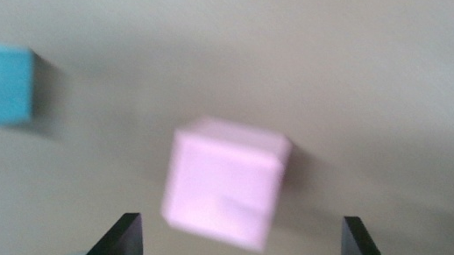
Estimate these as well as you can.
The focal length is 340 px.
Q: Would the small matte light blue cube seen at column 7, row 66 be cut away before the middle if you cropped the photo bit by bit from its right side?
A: No.
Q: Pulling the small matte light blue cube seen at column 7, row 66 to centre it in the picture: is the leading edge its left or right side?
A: Right.
